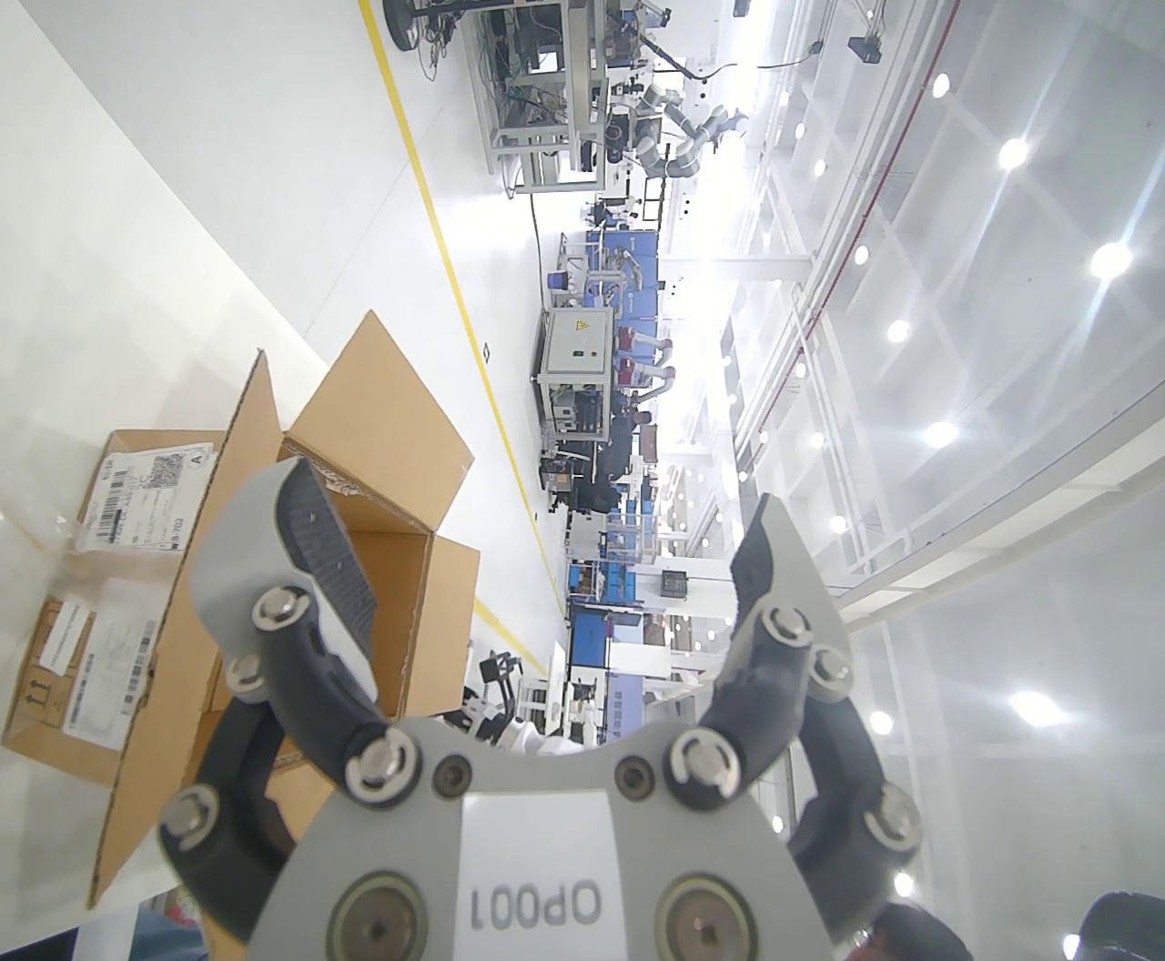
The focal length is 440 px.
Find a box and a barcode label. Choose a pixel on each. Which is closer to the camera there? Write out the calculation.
Box: pixel (394, 461), depth ≈ 44.4 cm
Barcode label: pixel (106, 525), depth ≈ 31.6 cm
Depths: 31.6 < 44.4
Closer: barcode label
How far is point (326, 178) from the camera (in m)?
1.492
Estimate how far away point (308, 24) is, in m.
1.300
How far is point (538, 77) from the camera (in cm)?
305.0
